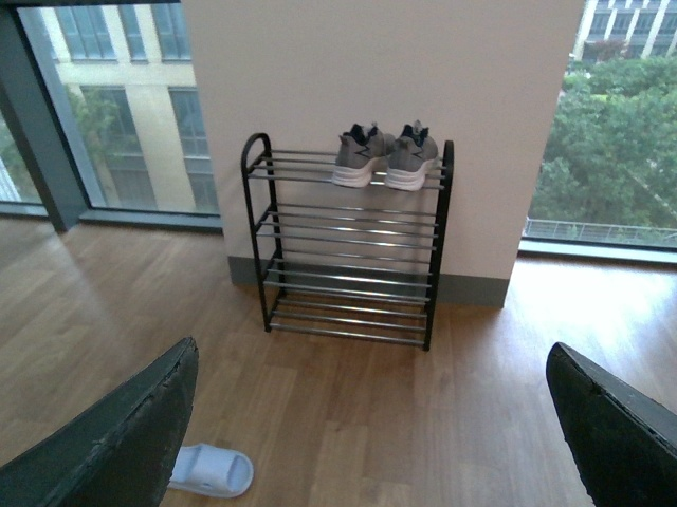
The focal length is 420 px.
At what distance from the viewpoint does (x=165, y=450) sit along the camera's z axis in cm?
8.5

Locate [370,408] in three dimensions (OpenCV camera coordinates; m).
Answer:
(0.076, 0.359, 1.008)

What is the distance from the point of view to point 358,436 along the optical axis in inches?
37.24

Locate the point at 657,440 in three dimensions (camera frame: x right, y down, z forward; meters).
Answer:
(0.053, 0.030, 0.069)

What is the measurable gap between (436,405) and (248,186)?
72.5 centimetres

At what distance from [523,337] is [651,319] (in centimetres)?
43.1

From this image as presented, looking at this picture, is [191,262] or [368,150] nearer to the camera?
[368,150]

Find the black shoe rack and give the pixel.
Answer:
[349,243]

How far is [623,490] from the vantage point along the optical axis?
7.6cm

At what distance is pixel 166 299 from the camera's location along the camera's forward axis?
1.368m

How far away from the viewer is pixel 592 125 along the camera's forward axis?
4.446ft

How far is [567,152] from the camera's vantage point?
55.53 inches

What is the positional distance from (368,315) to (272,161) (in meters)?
0.539

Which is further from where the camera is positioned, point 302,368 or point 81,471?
point 302,368

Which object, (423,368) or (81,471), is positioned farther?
(423,368)

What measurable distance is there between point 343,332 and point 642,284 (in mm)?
1062

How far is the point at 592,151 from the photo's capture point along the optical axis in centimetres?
139.4

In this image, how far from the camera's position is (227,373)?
1096mm
